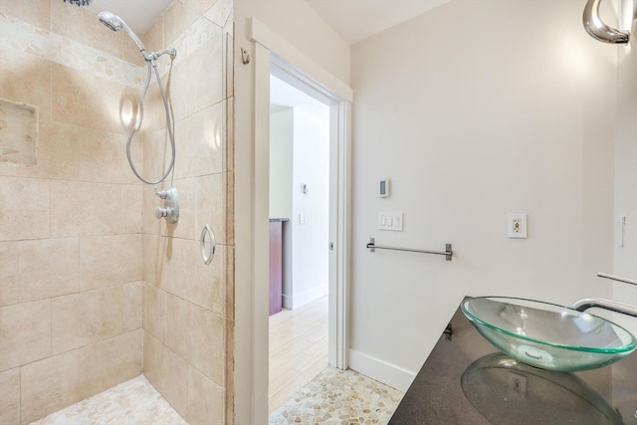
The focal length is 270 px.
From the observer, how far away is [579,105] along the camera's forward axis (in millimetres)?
1242

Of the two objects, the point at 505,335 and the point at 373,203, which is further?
the point at 373,203

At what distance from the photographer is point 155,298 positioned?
1745 millimetres

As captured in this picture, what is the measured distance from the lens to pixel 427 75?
168 centimetres

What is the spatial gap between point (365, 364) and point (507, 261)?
1.17 metres

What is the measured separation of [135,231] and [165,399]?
1066 mm

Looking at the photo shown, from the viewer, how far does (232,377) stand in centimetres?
125

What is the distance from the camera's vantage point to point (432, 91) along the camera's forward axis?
5.44ft

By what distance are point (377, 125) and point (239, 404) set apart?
1.78 metres

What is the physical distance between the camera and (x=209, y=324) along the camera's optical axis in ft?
4.36

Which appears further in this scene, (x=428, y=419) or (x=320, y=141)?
(x=320, y=141)

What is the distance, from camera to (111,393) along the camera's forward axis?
1.70m

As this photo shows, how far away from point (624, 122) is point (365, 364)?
1.89 m

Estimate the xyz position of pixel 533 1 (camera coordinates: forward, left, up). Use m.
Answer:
(1.35, -1.06, 1.04)

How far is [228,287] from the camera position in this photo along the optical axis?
4.10 ft

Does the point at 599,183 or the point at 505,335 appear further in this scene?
the point at 599,183

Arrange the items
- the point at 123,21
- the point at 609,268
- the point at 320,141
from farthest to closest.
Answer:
the point at 320,141
the point at 123,21
the point at 609,268

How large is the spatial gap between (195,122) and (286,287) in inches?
93.9

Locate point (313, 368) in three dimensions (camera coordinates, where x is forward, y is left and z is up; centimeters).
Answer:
(204, 4, -117)

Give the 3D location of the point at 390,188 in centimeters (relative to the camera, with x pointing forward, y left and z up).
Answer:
(182, -48, 16)

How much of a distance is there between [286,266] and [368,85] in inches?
88.4

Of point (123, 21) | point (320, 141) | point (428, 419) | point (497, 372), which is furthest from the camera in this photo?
point (320, 141)

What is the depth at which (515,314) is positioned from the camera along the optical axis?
1.01 metres
